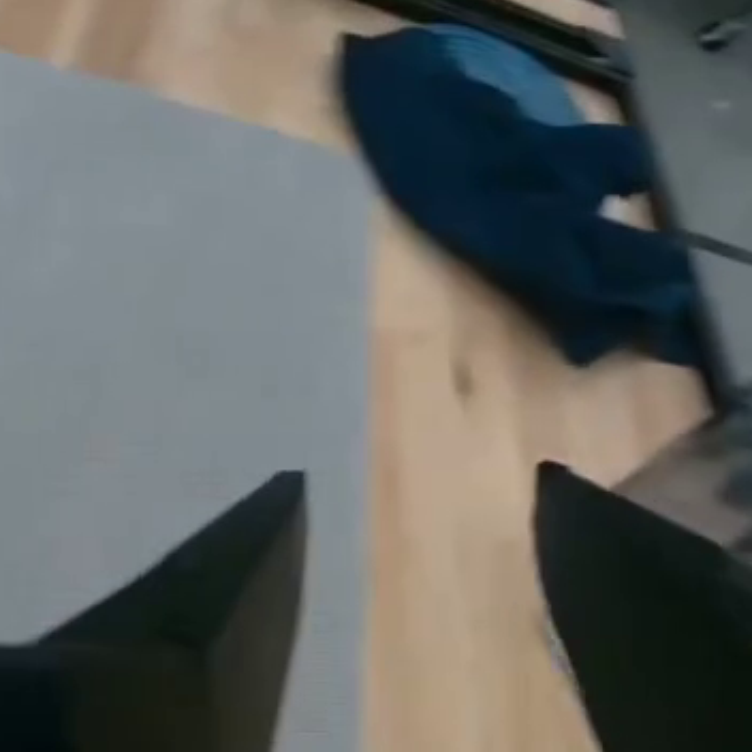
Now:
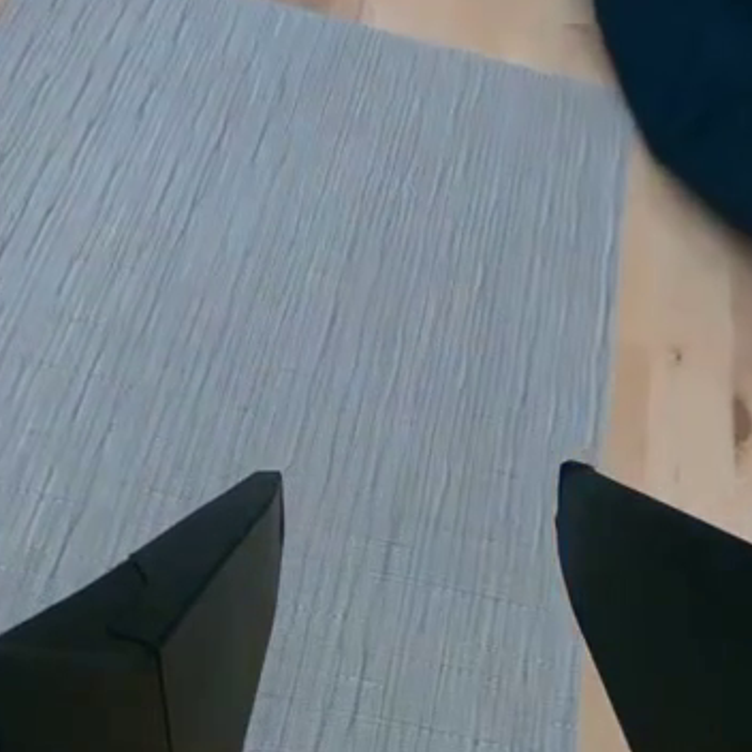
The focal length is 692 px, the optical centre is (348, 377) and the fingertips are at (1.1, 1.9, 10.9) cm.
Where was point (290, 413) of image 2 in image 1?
[118, 386]
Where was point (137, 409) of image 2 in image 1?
out of view
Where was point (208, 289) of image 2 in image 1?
[38, 292]
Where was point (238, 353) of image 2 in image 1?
[68, 341]
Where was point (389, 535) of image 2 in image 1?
[213, 470]
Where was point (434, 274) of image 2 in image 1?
[228, 284]
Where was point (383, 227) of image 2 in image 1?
[184, 248]
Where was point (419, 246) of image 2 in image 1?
[214, 264]
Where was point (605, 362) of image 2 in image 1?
[367, 343]
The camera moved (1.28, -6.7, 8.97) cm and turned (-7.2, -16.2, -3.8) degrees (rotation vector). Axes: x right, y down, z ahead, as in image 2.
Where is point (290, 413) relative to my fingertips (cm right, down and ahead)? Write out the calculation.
In image 1: (118, 386)
Lens distortion: small
With the camera's turn undone = (118, 386) rotated by (7.2, 16.2, 3.8) degrees = (324, 292)
Parallax in y = 292 - 413 = -121 px
Pixels from centre = 292 - 377 = -85 px
Depth = (focal length * move down - pixels from centre * move ahead) / parallax = (692 * (-6.7) - (-85) * 8.97) / (-121) = (-4636.4 - (-762.45)) / (-121) = -3873.95 / (-121) = 32.0 cm
Right of the camera = (x - centre x) * depth / focal length = (290 - 348) * 32.0 / 692 = -2.7 cm
Down from the camera = (y - centre y) * depth / focal length = (413 - 377) * 32.0 / 692 = 1.7 cm
From the fingertips = (right, down, depth) - fingertips = (-2.7, 1.7, 32.0) - (1.1, 1.9, 10.9) = (-3.8, -0.2, 21.1) cm
Between the fingers? no
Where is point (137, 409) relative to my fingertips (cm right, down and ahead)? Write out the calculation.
In image 1: out of view, so can't triangulate
Estimated depth ~ 30.7 cm
Right of the camera = (x - centre x) * depth / focal length = (137 - 348) * 30.7 / 692 = -9.4 cm
Down from the camera = (y - centre y) * depth / focal length = (409 - 377) * 30.7 / 692 = 1.4 cm
From the fingertips = (right, down, depth) - fingertips = (-9.4, 1.4, 30.7) - (1.1, 1.9, 10.9) = (-10.5, -0.5, 19.8) cm
Between the fingers? no
